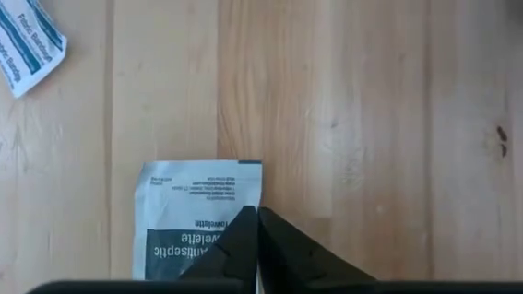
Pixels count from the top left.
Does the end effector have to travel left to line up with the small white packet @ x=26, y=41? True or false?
True.
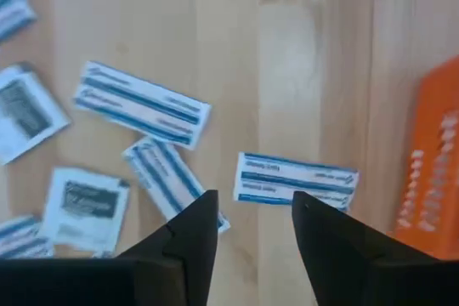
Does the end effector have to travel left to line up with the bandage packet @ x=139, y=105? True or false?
True.
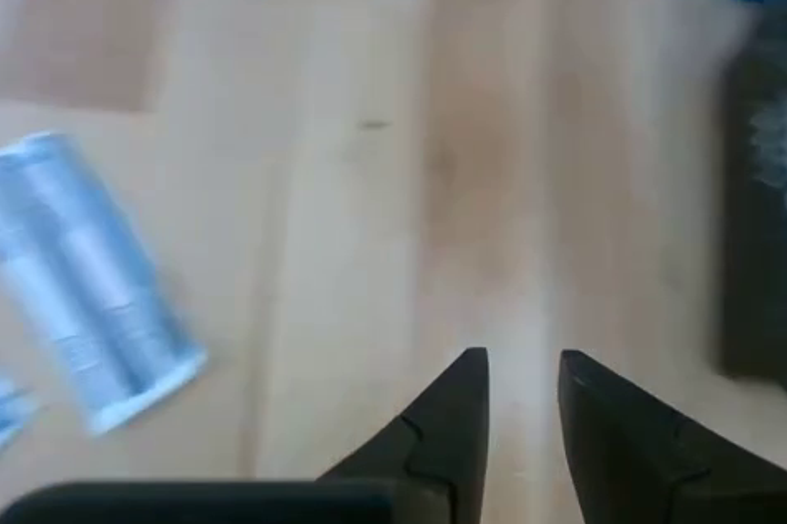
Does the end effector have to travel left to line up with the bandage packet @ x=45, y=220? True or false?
True.
